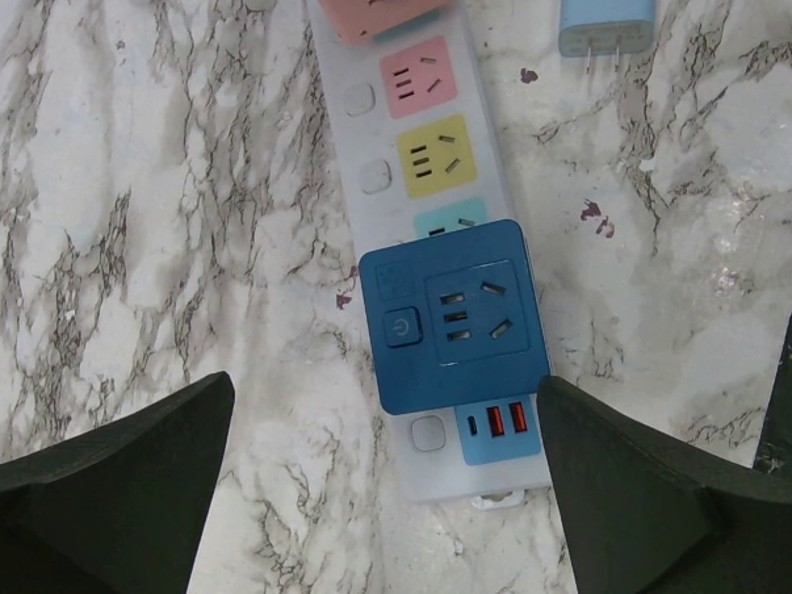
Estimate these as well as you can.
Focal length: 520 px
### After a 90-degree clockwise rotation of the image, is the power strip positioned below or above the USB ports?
above

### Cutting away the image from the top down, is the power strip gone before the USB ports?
yes

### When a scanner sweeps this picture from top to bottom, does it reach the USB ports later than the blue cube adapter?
yes

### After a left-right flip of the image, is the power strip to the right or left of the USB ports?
right

